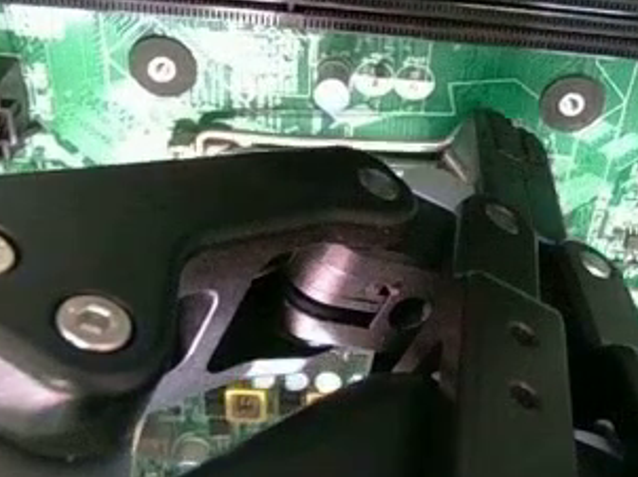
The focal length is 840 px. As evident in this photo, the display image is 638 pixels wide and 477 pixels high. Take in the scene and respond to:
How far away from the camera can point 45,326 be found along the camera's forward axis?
71 millimetres

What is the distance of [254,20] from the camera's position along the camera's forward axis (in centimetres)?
14.1

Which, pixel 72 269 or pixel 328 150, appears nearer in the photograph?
pixel 72 269

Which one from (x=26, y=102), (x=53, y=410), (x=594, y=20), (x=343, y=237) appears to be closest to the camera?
(x=53, y=410)

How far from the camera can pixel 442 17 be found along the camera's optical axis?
13.9 centimetres

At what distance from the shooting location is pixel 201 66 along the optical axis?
15.5 cm

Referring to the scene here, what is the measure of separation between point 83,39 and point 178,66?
0.66 inches

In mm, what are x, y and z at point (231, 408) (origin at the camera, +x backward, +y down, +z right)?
(-201, 40, -20)

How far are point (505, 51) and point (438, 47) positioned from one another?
1.2 centimetres

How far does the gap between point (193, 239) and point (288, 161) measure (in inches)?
0.89

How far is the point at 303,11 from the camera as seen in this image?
5.52 inches

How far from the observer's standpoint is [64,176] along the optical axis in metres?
0.09

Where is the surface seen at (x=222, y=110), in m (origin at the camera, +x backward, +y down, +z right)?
(-0.159, -0.024, -0.017)

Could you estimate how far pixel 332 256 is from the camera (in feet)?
0.35

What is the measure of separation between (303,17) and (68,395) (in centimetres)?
8.8

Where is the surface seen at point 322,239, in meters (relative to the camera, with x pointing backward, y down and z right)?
(-0.103, 0.000, 0.001)

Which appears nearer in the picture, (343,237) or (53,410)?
(53,410)

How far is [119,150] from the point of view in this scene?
167mm

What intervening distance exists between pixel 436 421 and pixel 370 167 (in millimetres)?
40

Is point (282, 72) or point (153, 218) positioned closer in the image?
point (153, 218)

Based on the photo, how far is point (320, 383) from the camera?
19.3 centimetres

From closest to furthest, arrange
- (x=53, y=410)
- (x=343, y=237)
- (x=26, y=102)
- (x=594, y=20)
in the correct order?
(x=53, y=410) < (x=343, y=237) < (x=594, y=20) < (x=26, y=102)

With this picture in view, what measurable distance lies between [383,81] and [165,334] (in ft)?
0.29
